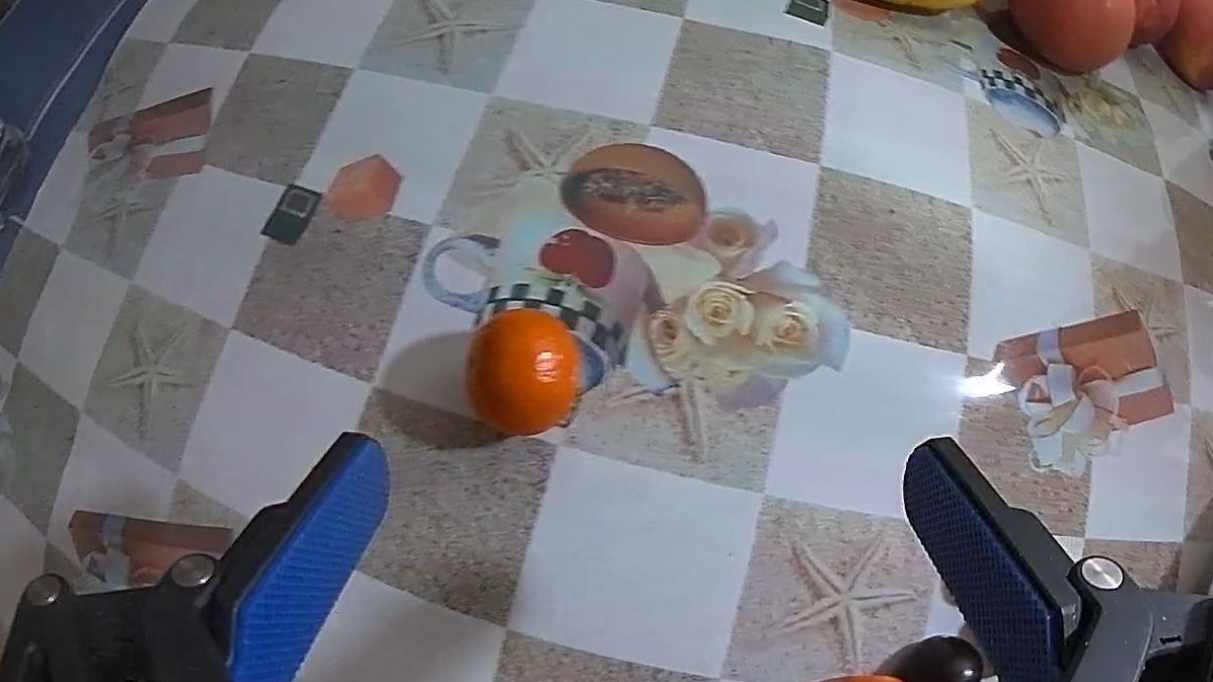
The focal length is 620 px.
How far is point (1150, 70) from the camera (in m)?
0.284
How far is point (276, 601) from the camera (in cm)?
6.6
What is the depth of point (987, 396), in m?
0.197
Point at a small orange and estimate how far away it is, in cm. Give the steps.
Pixel: (520, 358)
Endpoints: (522, 308), (522, 435)
Apparent size = 435 - 308 = 127 px
True size ≈ 3.6 cm
Depth = focal length · true size / apparent size = 620 · 3.6 / 127 = 17.6 cm
